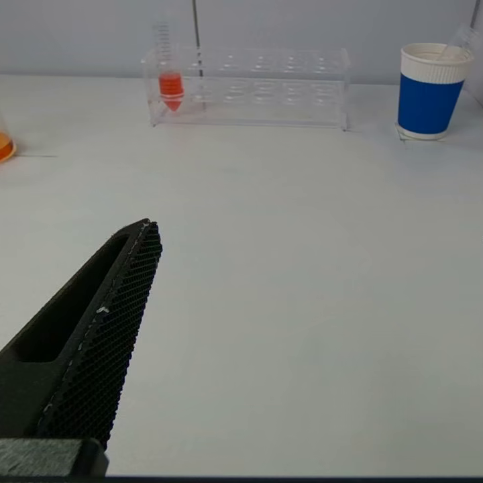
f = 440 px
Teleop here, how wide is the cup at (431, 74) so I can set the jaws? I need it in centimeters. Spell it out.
six centimetres

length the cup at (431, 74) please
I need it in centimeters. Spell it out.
eleven centimetres

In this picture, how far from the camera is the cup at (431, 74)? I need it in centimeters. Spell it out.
forty-five centimetres

